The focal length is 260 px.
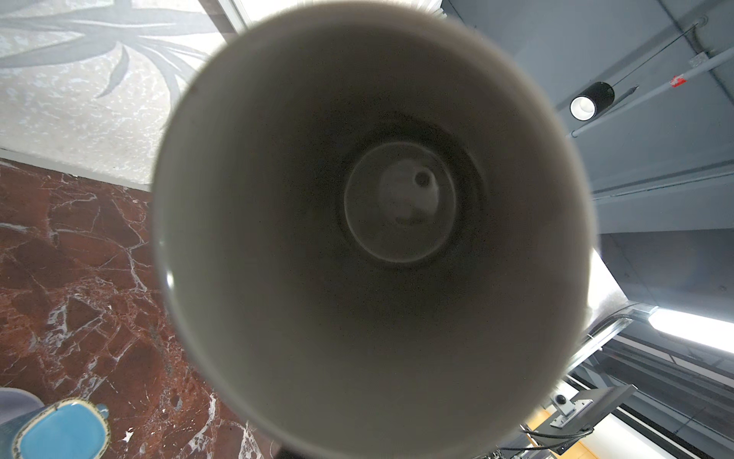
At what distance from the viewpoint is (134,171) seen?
58.7 cm

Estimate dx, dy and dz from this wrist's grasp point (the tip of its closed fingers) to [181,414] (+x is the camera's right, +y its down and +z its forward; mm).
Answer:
(-267, 202, 279)

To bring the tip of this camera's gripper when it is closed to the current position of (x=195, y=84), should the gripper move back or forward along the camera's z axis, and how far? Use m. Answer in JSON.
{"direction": "back", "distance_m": 0.051}

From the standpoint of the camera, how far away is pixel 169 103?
50.8 cm

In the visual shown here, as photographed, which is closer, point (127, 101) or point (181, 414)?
point (181, 414)

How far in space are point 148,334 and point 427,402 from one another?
1.654 ft

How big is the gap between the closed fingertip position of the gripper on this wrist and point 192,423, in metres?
0.44

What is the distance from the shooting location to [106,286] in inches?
15.11

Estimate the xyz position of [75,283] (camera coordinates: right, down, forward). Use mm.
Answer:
(-395, 69, 349)

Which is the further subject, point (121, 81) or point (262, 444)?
point (262, 444)

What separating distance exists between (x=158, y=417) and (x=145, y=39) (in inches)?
20.16

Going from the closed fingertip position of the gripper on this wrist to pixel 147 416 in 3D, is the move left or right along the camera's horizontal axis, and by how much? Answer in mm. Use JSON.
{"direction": "left", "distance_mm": 283}

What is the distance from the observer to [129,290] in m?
0.41

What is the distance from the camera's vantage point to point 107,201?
0.48 metres

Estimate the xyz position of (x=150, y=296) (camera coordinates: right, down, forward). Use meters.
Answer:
(-0.371, 0.109, 0.443)

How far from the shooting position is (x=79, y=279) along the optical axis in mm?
356

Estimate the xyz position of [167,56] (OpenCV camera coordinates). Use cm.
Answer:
(-33.5, -27.2, 43.4)

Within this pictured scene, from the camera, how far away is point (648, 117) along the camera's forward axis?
6.388 ft

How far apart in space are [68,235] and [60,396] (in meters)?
0.22

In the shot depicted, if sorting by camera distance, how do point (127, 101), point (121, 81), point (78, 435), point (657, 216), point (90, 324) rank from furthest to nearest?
point (657, 216), point (127, 101), point (121, 81), point (90, 324), point (78, 435)

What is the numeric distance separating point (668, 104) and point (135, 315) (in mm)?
3043

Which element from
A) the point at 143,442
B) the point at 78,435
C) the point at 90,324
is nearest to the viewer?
the point at 78,435

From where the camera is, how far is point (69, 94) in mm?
388

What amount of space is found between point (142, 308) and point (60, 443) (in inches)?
11.25

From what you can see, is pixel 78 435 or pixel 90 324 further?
pixel 90 324

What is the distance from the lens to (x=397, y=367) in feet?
0.24

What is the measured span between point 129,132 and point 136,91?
96 millimetres
